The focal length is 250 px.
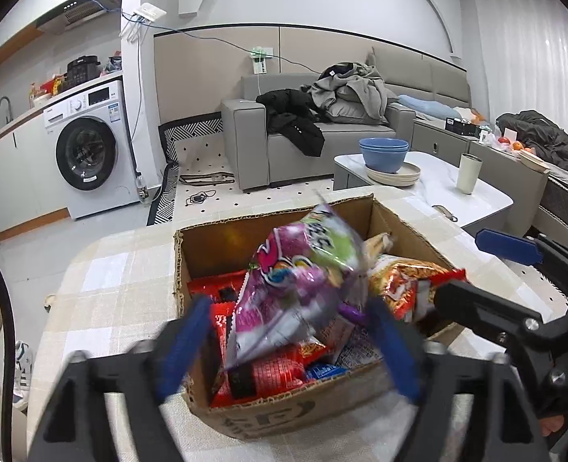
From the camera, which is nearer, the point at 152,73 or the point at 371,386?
the point at 371,386

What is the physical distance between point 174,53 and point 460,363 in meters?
2.29

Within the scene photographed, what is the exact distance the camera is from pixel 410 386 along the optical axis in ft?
0.22

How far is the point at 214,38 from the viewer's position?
1.56 meters

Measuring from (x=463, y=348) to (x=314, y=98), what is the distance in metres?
1.96

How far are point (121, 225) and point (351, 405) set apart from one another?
152.7 centimetres

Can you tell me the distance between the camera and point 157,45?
4.631ft

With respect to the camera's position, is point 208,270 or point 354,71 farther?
point 354,71

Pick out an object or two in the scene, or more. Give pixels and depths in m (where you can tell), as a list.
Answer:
- noodle-snack packet (402,289): 0.154 m
- checked tabletop (111,276): 0.306 m
- cardboard box (293,414): 0.124 m
- purple snack bag (297,289)

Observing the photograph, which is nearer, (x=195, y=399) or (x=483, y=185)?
(x=195, y=399)

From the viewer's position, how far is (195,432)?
150 millimetres

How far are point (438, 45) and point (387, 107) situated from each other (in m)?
2.03

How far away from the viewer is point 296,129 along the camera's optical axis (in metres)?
1.39

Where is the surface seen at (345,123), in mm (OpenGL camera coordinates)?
(457, 810, -1735)

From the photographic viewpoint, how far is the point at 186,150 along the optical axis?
193.7 cm

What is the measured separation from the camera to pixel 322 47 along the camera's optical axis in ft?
6.23

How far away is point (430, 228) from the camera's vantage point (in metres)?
0.40

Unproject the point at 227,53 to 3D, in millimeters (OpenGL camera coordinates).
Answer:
(-483, 1486, -1670)
